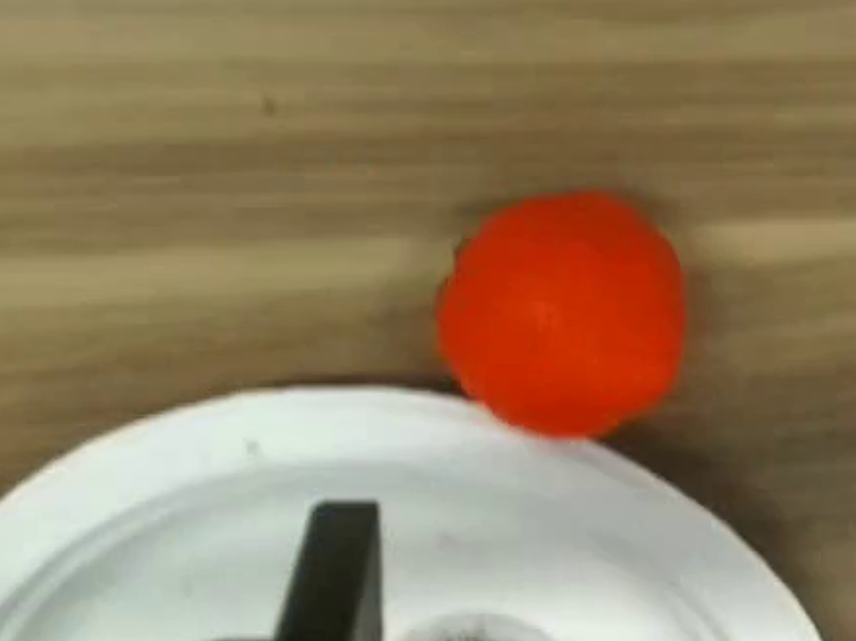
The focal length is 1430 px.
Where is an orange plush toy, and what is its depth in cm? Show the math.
Location: (563, 313)
Edges: (436, 315), (686, 315)
Apparent size = 686 - 436 = 250 px
Actual size ≈ 4.5 cm
Depth = focal length * actual size / apparent size = 1430 * 4.5 / 250 = 25.7 cm
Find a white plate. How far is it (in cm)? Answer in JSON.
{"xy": [122, 544], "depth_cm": 30.4}
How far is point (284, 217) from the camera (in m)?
0.283
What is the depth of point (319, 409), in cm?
27.5
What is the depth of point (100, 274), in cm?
28.7
